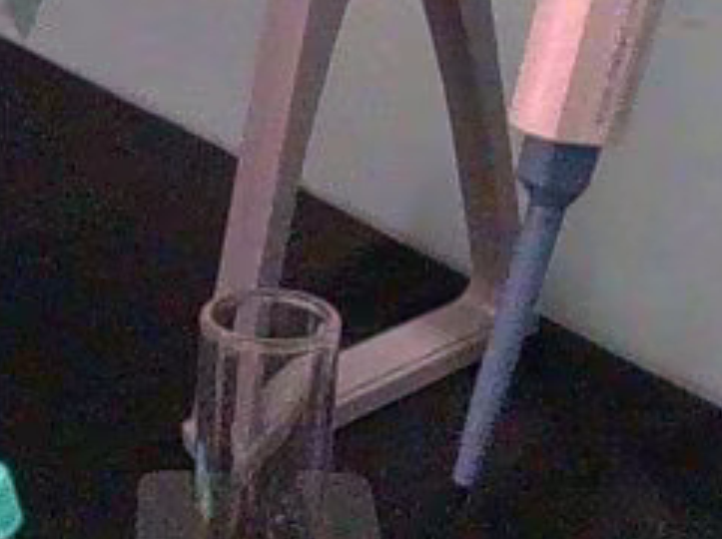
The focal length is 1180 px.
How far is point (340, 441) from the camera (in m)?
0.434
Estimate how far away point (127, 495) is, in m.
0.413
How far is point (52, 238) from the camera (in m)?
0.597
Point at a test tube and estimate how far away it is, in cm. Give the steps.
Location: (283, 402)
Edge pixels: (198, 514), (321, 521)
Apparent span = √((321 - 198)² + (521 - 514)²) = 123 px
True span ≈ 1.4 cm
Distance from the camera = focal length × true span / apparent span = 1180 × 1.4 / 123 = 13.4 cm
